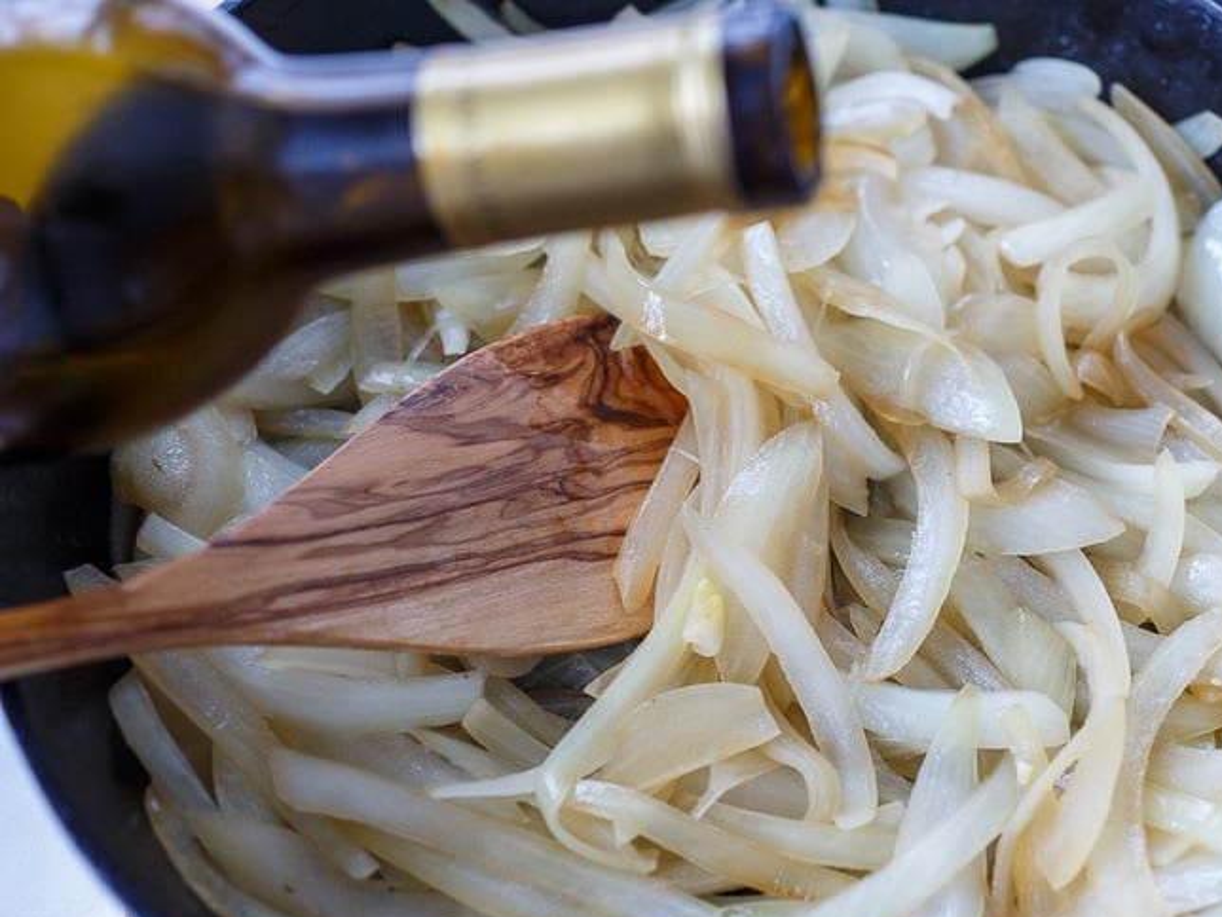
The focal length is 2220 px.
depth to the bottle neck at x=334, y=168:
34 cm
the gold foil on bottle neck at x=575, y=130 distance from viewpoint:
32 cm
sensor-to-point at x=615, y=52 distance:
32 cm
